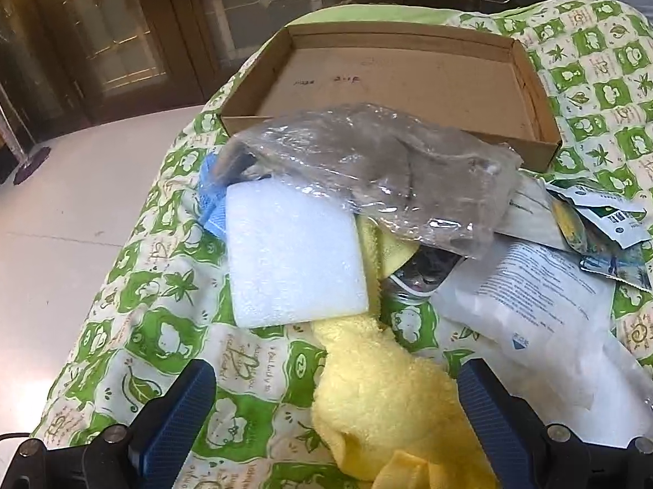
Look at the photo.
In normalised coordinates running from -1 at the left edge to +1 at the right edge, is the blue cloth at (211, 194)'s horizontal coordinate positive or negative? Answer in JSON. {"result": "negative"}
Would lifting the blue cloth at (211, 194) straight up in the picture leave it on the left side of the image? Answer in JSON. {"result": "yes"}
